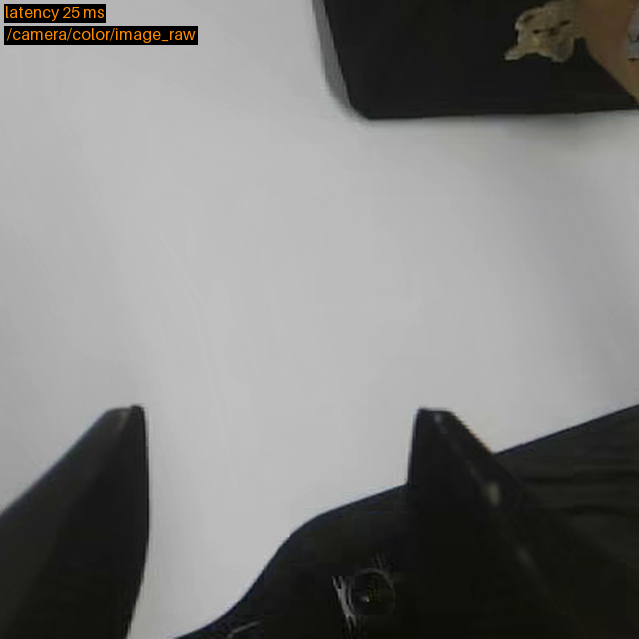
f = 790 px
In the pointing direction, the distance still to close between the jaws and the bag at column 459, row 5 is 212 mm.
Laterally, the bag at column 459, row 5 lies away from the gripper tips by 68 mm to the right.
